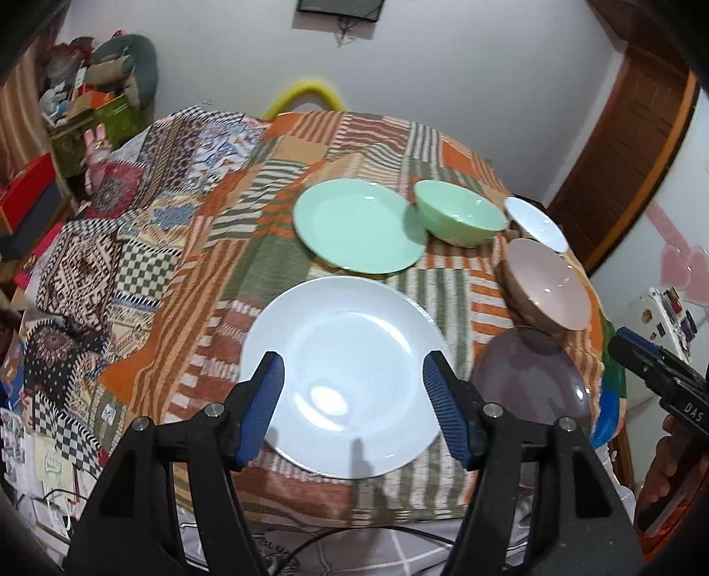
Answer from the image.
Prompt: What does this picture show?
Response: Several plates and bowls in different colours are laid out on a patterned covering in a room, with black and blue gripper fingers in the foreground.

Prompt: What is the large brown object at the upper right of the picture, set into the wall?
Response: It is a door.

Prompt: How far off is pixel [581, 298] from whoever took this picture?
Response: 11.5 inches

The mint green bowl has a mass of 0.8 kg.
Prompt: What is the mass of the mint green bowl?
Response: The mint green bowl has a mass of 0.8 kg.

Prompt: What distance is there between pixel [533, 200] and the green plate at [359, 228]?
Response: 95.3 inches

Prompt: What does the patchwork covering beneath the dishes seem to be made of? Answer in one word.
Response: Fabric

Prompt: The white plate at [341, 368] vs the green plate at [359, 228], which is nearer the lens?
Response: The white plate

